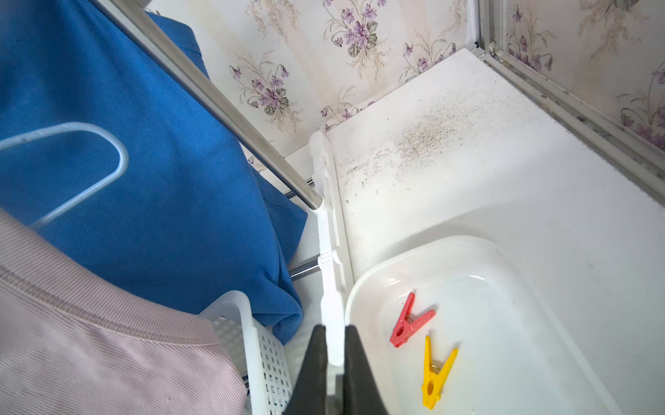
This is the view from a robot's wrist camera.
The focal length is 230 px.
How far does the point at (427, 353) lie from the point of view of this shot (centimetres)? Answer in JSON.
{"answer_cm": 23.2}
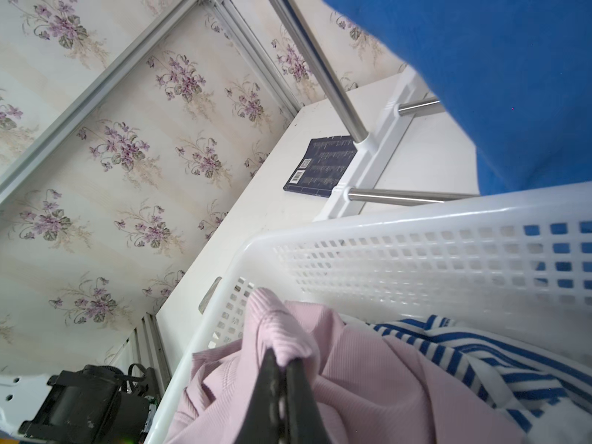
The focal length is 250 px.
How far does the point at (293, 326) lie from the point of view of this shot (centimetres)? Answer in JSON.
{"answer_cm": 9.4}
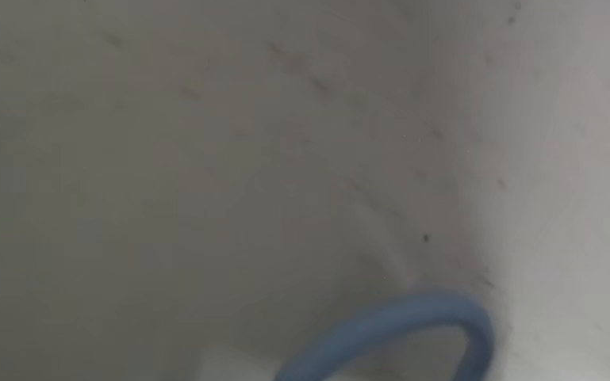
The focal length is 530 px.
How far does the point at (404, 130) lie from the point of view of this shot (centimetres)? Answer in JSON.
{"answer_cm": 6.7}
